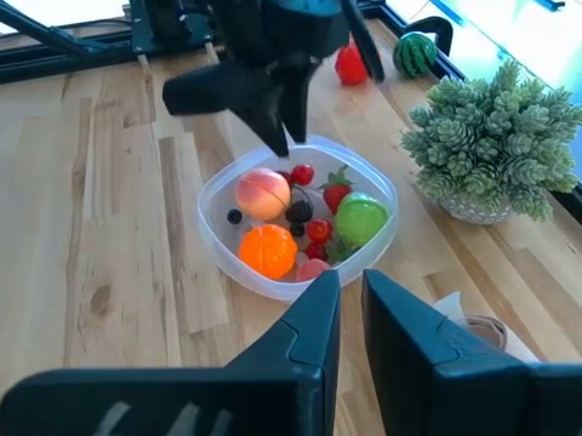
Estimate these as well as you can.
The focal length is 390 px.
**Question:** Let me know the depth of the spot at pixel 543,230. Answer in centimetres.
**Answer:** 41.5 cm.

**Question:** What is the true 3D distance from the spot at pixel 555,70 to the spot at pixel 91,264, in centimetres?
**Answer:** 288.8 cm.

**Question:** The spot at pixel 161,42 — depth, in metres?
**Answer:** 0.683 m.

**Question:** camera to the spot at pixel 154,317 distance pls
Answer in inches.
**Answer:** 14.5 in.

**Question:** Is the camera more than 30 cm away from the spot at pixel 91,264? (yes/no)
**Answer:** Yes.

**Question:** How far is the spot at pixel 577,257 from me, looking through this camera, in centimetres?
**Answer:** 38.9 cm.

